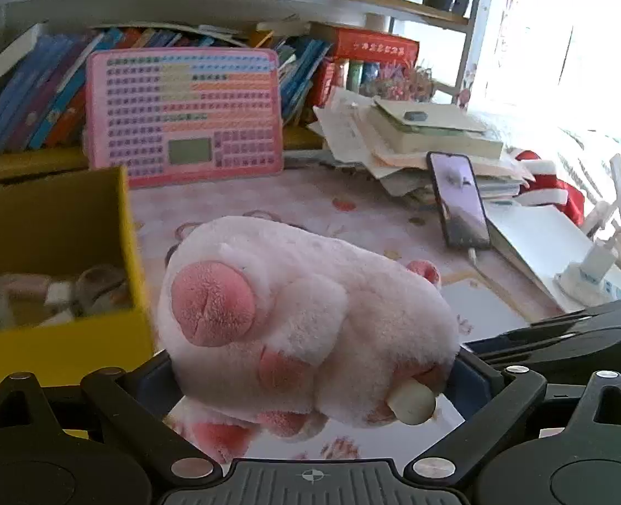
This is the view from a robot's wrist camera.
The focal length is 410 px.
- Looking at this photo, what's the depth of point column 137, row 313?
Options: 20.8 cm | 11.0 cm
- 20.8 cm
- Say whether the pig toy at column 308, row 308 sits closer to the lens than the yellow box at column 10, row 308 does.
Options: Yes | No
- Yes
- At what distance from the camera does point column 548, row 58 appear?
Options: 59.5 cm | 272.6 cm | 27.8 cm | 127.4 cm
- 127.4 cm
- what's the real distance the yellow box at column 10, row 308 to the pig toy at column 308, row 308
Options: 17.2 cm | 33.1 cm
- 33.1 cm
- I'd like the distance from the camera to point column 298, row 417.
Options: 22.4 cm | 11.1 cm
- 11.1 cm
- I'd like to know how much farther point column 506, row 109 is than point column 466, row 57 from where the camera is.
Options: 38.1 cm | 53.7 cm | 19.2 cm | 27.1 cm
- 53.7 cm
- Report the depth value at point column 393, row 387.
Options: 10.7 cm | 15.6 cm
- 10.7 cm
